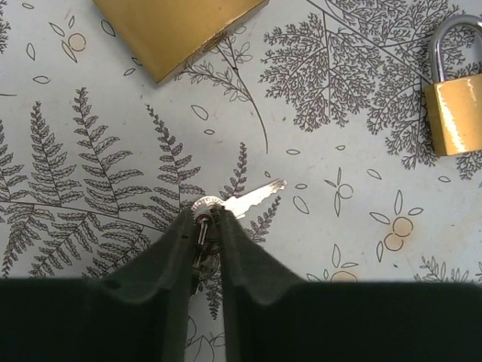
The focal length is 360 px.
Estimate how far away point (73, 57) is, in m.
0.15
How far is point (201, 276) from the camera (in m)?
0.16
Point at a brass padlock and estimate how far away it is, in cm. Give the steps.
Position in the image: (465, 105)
Endpoints: (463, 15), (463, 152)
Size in the image = 152 − 15 = 137 px
Physical size ≈ 5.8 cm
Depth = focal length × physical size / size in the image = 360 × 5.8 / 137 = 15.2 cm
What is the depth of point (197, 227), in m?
0.16
